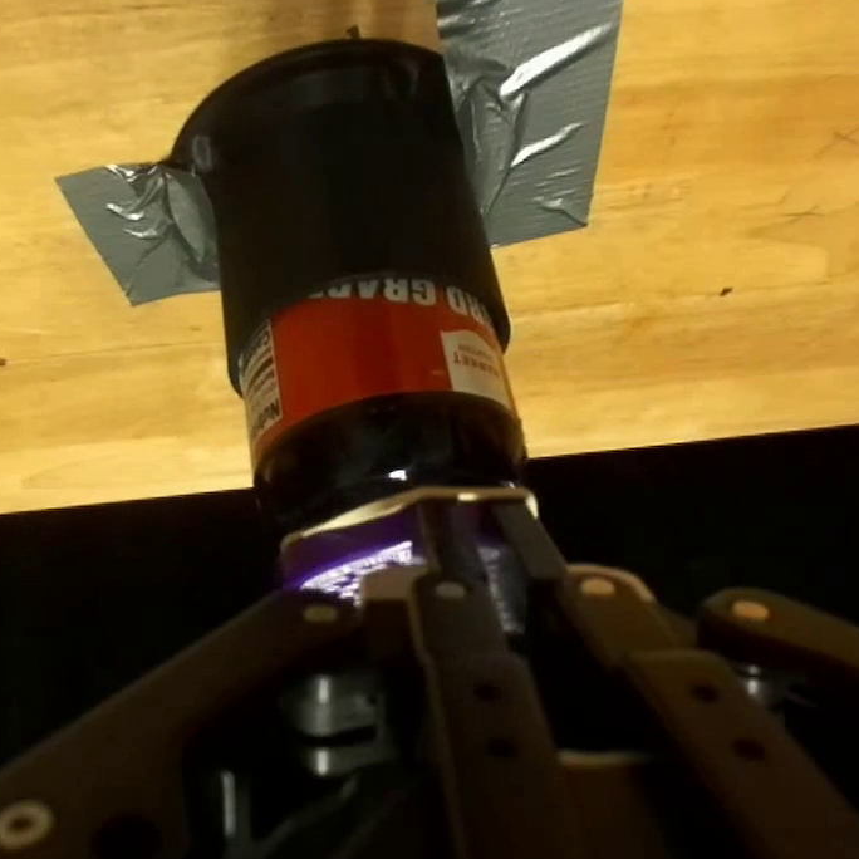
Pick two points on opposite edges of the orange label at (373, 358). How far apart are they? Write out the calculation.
Real span ≈ 6.5 cm
Edges: (240, 381), (496, 338)
Apparent span = √((496 − 240)² + (381 − 338)²) = 260 px
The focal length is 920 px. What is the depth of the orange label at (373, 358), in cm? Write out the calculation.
Depth = focal length × real span / apparent span = 920 × 6.5 / 260 = 23.0 cm
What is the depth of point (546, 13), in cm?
23.9
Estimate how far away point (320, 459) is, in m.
0.21
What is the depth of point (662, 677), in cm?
10.0
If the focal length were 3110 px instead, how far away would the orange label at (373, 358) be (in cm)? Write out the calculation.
Depth = focal length × real span / apparent span = 3110 × 6.5 / 260 = 77.8 cm
